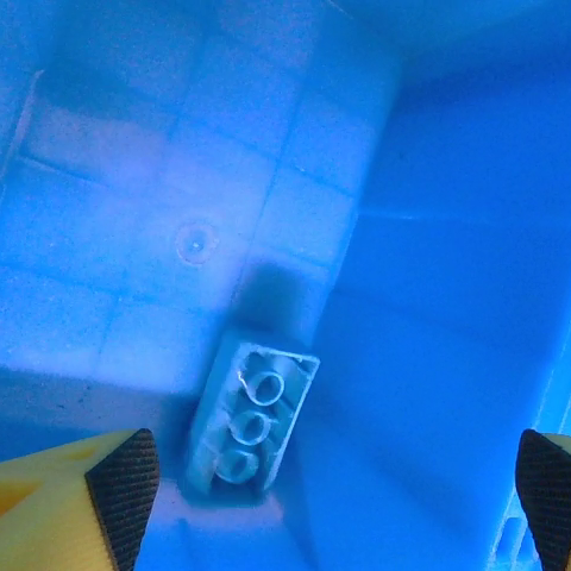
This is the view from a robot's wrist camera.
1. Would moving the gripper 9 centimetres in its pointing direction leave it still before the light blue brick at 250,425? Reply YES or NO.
NO
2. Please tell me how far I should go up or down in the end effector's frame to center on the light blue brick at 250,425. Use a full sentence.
The TCP, moving up or down in the gripper frame to center on the light blue brick at 250,425, needs to go 5.2 centimetres down.
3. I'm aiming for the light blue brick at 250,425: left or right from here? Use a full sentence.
To reach the light blue brick at 250,425, the hand has to go left.
